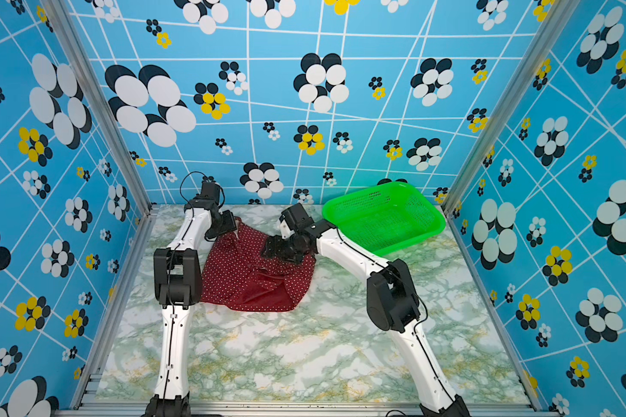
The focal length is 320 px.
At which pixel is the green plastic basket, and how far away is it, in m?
(384, 218), 1.186 m
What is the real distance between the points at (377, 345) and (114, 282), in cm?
85.9
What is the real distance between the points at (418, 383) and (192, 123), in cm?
94.1
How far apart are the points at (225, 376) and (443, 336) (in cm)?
62.1
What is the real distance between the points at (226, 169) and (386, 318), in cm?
76.3
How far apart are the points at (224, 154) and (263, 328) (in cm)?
60.0
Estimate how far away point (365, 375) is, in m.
0.836
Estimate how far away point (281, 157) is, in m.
1.102
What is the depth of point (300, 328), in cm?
92.5
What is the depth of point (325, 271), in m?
1.045
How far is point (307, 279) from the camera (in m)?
0.979
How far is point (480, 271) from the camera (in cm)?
108.3
